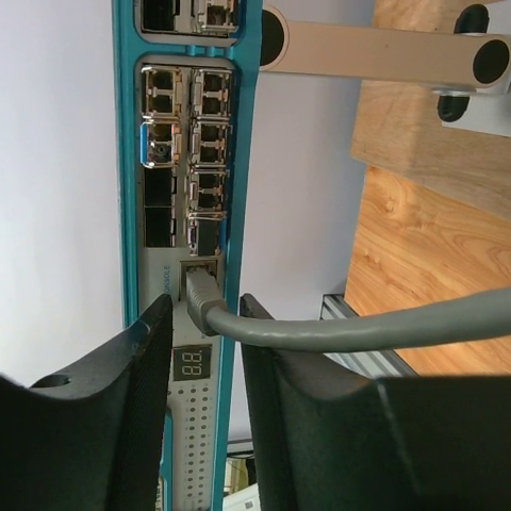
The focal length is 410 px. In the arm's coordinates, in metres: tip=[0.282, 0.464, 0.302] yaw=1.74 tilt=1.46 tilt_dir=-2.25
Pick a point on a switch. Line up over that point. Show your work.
Switch: pixel (183, 213)
Going straight down, the gripper lands at: (226, 309)
Error right in the picture ~ 0.008 m (measured parallel to the ground, though from here the point appears left of the landing spot)
Error up in the picture ~ 0.034 m
Picture right, in the arm's axes = (cos(yaw), sin(yaw)) = (cos(1.74), sin(1.74)) = (-0.168, 0.986)
Picture up, in the arm's axes = (-sin(yaw), cos(yaw)) = (-0.986, -0.168)
Move = error right * picture right + error up * picture up = 0.008 * (-0.168, 0.986) + 0.034 * (-0.986, -0.168) = (-0.035, 0.002) m
Goal = tip + move = (0.282, 0.464) + (-0.035, 0.002) = (0.247, 0.466) m
Length of the move = sqrt((-0.035)**2 + 0.002**2) = 0.035 m
Already lined up (within 0.02 m)? 0.035 >= 0.02, so no
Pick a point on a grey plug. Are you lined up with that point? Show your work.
Grey plug: pixel (201, 285)
Going straight down, the gripper lands at: (226, 309)
Error right in the picture ~ 0.015 m (measured parallel to the ground, though from here the point appears left of the landing spot)
Error up in the picture ~ 0.010 m
Picture right, in the arm's axes = (cos(yaw), sin(yaw)) = (cos(1.74), sin(1.74)) = (-0.168, 0.986)
Picture up, in the arm's axes = (-sin(yaw), cos(yaw)) = (-0.986, -0.168)
Move = error right * picture right + error up * picture up = 0.015 * (-0.168, 0.986) + 0.010 * (-0.986, -0.168) = (-0.012, 0.013) m
Goal = tip + move = (0.282, 0.464) + (-0.012, 0.013) = (0.270, 0.477) m
Length of the move = sqrt((-0.012)**2 + 0.013**2) = 0.018 m
Lined up (within 0.02 m)? 0.018 < 0.02, so yes
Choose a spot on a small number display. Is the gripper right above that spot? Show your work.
Small number display: pixel (191, 363)
Going straight down, the gripper lands at: (226, 309)
Error right in the picture ~ -0.014 m
Error up in the picture ~ -0.024 m
Picture right, in the arm's axes = (cos(yaw), sin(yaw)) = (cos(1.74), sin(1.74)) = (-0.168, 0.986)
Picture up, in the arm's axes = (-sin(yaw), cos(yaw)) = (-0.986, -0.168)
Move = error right * picture right + error up * picture up = -0.014 * (-0.168, 0.986) + (-0.024) * (-0.986, -0.168) = (0.026, -0.010) m
Goal = tip + move = (0.282, 0.464) + (0.026, -0.010) = (0.308, 0.454) m
Length of the move = sqrt(0.026**2 + (-0.010)**2) = 0.028 m
Lined up (within 0.02 m)? 0.028 >= 0.02, so no
